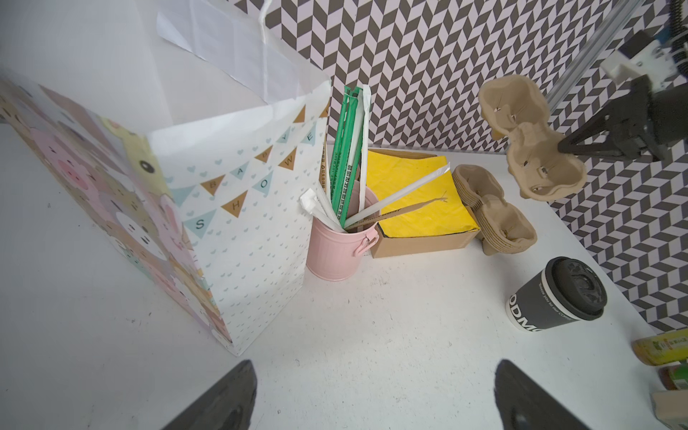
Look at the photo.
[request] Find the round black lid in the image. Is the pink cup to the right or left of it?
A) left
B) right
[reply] A)
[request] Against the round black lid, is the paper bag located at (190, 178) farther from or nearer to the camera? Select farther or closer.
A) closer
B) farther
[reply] A)
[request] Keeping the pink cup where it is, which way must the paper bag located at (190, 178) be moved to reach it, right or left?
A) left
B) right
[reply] B)
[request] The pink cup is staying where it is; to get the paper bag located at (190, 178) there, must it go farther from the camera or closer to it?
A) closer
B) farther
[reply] B)
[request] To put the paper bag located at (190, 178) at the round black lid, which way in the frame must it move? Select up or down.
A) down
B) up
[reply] A)
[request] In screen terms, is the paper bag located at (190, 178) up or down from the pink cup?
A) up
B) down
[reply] A)
